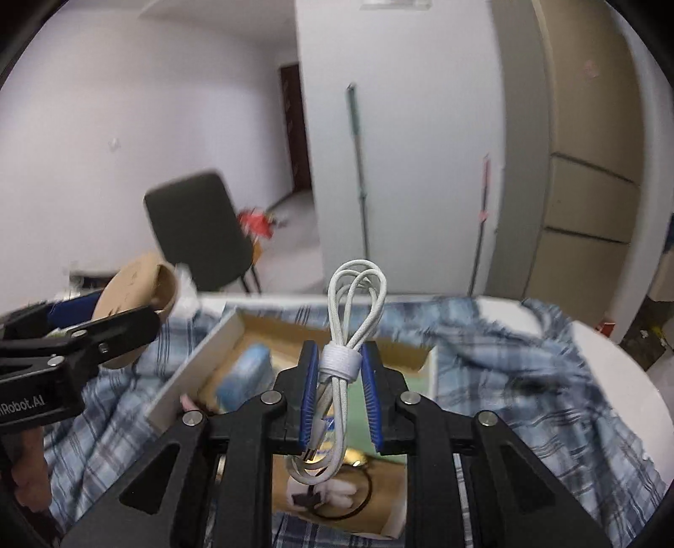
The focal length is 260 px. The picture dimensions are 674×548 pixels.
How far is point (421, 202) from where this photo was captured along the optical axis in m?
1.148

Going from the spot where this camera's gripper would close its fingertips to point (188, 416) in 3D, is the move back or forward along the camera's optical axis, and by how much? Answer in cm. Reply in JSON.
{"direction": "back", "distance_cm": 6.8}

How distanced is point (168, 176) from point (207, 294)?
4.117 ft

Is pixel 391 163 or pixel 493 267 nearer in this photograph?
pixel 391 163

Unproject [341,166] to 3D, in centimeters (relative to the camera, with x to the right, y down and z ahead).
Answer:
(2.9, -54.7, 115.1)

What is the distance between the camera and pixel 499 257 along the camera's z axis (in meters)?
1.084

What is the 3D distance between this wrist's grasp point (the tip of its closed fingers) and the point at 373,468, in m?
0.129

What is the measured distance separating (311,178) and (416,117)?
10.111 ft

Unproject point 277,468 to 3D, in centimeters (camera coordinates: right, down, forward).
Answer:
(-5.0, 16.1, 17.7)

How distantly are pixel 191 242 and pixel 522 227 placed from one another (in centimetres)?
131.1

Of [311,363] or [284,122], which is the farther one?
[284,122]

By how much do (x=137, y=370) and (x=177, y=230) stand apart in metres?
0.777

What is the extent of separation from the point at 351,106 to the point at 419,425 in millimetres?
1226

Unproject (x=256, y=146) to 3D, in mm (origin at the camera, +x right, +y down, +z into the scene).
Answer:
(-986, -1682, 2795)

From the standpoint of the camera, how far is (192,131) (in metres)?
1.742

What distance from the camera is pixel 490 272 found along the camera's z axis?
4.000ft

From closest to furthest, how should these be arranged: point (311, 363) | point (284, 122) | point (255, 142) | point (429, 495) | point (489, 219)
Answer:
point (429, 495) → point (311, 363) → point (489, 219) → point (255, 142) → point (284, 122)

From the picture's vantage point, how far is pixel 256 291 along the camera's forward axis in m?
1.770

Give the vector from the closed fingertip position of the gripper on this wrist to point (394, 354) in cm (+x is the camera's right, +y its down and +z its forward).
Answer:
(5.9, 3.8, 12.5)

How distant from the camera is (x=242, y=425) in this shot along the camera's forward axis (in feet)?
0.198

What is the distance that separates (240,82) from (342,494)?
3384 mm

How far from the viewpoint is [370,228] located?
128.3 cm

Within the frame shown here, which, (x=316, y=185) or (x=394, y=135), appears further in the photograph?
(x=316, y=185)

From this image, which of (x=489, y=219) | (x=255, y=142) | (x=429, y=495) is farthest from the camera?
(x=255, y=142)

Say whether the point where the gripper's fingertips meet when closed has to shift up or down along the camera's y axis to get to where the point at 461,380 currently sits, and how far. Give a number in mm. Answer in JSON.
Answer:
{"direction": "down", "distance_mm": 66}

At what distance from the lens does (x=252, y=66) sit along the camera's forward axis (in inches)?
90.65

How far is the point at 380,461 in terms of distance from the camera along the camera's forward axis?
17.6 cm
